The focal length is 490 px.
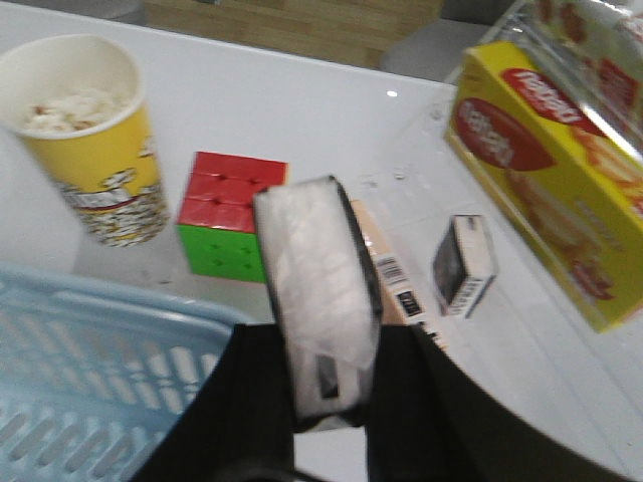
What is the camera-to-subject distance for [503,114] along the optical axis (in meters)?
0.347

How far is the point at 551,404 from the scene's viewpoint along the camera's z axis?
453 millimetres

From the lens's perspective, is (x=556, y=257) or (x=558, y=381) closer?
(x=556, y=257)

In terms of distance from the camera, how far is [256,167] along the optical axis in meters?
0.462

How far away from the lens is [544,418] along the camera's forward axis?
0.445 m

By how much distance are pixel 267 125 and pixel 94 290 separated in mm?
390

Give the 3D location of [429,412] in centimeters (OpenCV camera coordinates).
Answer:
(1.8, 3.0, 8.3)

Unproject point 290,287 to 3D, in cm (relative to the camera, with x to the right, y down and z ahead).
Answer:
(-0.5, 1.2, 9.8)

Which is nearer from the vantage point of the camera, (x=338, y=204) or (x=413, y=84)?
(x=338, y=204)

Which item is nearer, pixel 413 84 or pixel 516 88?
pixel 516 88

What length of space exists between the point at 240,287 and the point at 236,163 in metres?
0.123

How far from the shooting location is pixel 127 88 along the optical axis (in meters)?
0.414

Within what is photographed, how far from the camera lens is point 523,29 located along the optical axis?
367mm

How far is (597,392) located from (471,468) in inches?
18.86

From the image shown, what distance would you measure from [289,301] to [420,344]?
0.027 metres

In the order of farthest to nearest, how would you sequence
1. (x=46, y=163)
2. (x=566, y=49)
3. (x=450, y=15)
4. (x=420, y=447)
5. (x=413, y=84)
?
(x=450, y=15) → (x=413, y=84) → (x=46, y=163) → (x=566, y=49) → (x=420, y=447)

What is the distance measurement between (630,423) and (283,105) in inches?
20.02

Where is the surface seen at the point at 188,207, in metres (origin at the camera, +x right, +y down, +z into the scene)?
(-0.113, -0.019, 0.431)

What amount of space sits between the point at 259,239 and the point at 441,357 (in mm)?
43

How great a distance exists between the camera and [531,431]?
0.076m

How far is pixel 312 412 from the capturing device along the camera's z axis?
9.1 centimetres

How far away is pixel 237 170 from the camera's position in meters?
0.458

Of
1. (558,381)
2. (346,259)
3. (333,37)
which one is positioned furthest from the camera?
(333,37)
